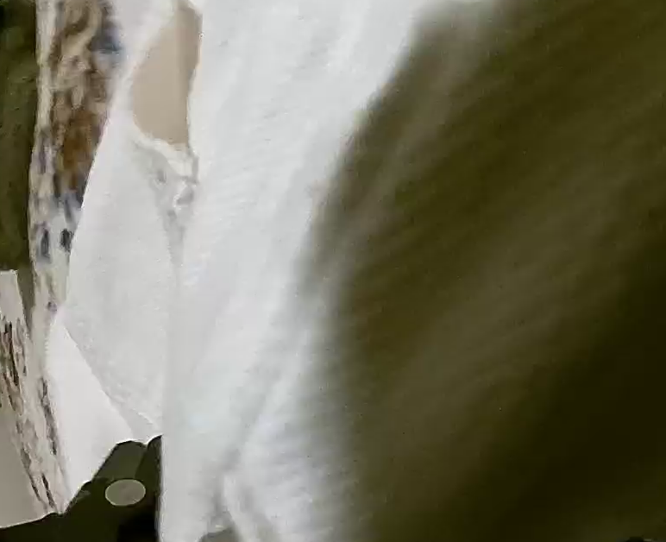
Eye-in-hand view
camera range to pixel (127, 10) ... 0.215 metres.
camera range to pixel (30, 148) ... 0.465 metres.
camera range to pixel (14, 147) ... 0.458 metres.
